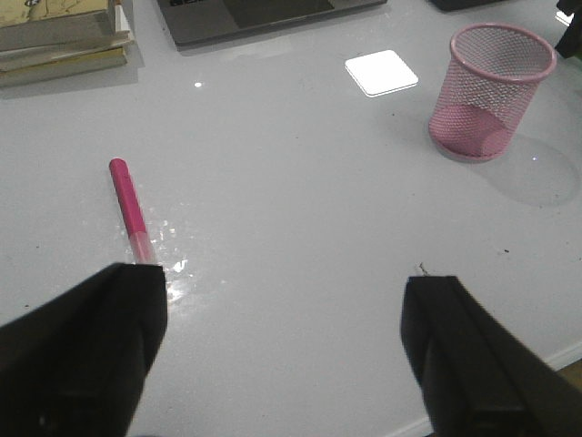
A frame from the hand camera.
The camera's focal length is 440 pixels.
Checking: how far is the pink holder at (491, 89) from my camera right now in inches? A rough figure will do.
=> approx. 15 inches
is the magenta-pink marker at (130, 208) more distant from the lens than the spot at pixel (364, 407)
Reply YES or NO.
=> YES
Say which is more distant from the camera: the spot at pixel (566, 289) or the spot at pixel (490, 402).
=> the spot at pixel (566, 289)
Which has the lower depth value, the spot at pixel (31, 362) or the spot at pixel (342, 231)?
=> the spot at pixel (31, 362)
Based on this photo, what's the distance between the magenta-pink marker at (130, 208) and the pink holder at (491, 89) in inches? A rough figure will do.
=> approx. 13 inches
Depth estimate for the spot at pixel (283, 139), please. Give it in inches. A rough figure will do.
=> approx. 18 inches
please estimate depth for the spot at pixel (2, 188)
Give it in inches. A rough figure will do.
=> approx. 17 inches
